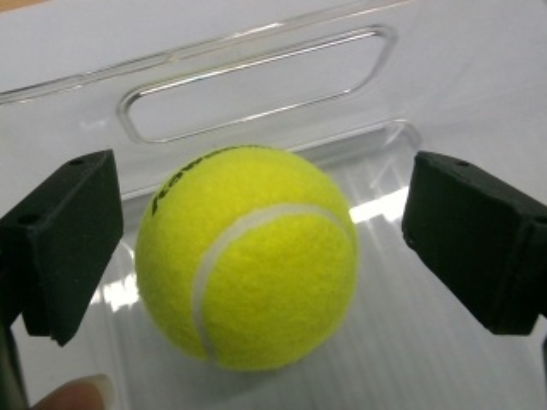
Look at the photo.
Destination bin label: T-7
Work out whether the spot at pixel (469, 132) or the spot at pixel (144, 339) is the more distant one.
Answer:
the spot at pixel (469, 132)
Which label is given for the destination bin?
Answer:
T-7
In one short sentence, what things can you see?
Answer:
I can see a tennis ball, a clear plastic container, two dark gripper fingers and a human fingertip.
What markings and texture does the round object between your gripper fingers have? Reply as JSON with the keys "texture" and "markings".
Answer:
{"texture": "fuzzy felt", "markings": ["curved white seam line", "dark printing near the top edge"]}
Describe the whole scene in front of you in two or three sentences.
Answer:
A yellow-green tennis ball sits in a clear plastic container with an oval handle cutout in its side. Two dark gripper fingers are on either side of the ball, open and not touching it. A human fingertip shows at the bottom left corner.
